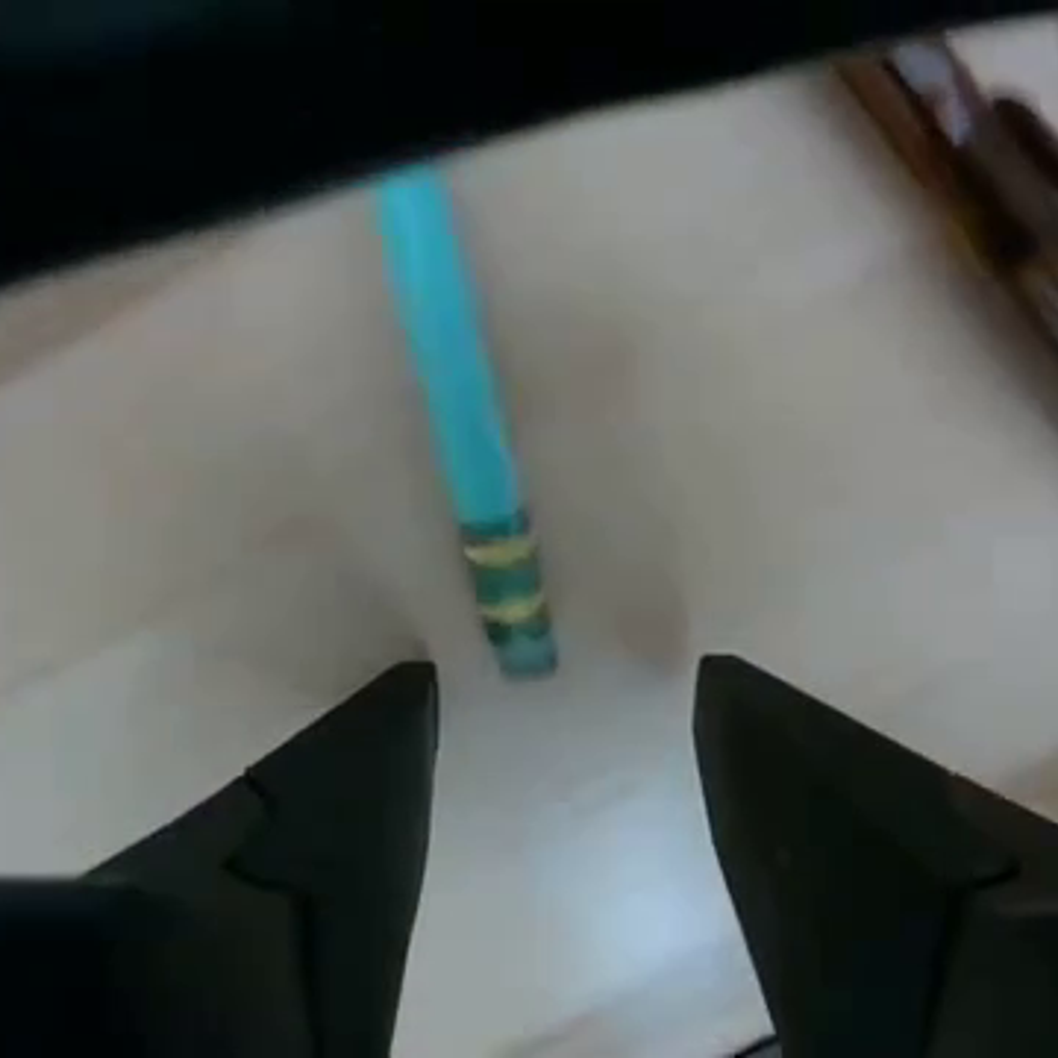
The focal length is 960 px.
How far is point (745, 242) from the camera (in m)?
0.10
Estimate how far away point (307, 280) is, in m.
0.09
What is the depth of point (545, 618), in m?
0.11
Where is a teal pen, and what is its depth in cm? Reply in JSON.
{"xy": [462, 412], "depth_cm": 9.6}
